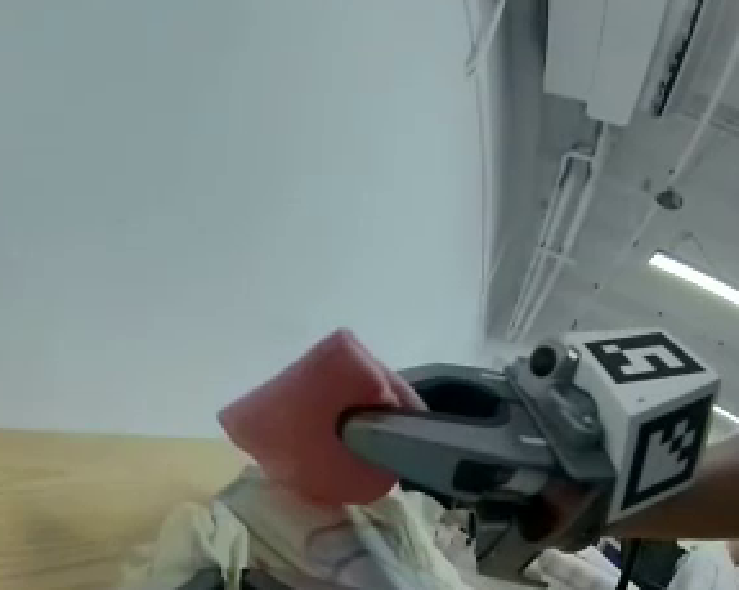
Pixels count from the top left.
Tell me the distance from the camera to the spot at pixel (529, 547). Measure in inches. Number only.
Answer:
7.2
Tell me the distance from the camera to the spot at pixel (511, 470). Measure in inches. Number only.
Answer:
6.9
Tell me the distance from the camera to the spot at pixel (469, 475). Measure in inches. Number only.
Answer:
7.0
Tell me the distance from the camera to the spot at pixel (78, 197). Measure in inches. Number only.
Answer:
11.8
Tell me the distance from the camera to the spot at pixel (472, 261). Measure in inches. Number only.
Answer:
102.1
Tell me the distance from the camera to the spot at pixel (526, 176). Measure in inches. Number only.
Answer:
130.3
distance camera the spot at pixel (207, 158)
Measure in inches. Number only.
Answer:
17.6
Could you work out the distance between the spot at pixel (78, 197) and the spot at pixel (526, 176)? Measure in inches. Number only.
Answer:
137.6
